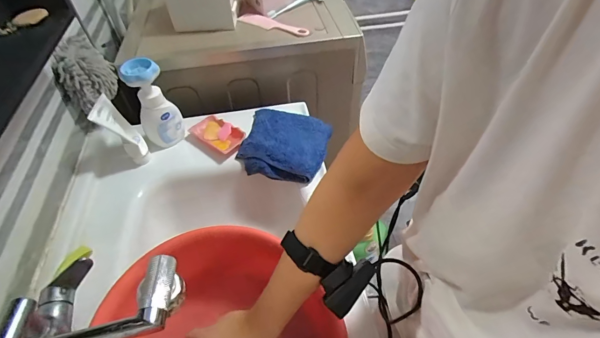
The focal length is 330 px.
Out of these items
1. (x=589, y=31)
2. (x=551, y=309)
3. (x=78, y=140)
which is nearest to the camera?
(x=589, y=31)

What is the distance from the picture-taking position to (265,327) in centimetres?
38.1

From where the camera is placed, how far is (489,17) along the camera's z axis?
0.638 ft

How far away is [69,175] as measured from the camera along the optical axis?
2.077ft

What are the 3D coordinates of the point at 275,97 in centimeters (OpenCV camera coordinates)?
(-6.9, -20.0, 92.6)

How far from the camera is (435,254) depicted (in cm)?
30.4

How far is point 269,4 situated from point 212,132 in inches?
16.52

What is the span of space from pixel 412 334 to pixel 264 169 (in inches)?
15.78

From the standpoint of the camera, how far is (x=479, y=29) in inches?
7.89

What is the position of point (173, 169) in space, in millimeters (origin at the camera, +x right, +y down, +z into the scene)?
(-286, 1, 750)

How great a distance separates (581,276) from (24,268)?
0.67 m

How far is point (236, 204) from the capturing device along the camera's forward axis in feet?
2.51

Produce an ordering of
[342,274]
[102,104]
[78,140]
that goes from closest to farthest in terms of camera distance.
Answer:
1. [342,274]
2. [102,104]
3. [78,140]

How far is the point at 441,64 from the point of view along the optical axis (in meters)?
0.23

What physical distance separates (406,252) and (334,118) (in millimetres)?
604

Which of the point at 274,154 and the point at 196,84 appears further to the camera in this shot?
the point at 196,84

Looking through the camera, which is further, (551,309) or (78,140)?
(78,140)

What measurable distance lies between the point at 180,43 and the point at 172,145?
24.9 centimetres

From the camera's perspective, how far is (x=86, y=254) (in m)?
0.55

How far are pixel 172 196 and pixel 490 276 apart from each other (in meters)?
0.61

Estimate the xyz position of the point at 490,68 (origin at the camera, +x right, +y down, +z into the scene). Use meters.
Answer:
(0.120, -0.064, 0.211)

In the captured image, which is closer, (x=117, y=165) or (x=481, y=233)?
(x=481, y=233)

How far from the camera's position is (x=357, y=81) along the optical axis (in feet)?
3.04
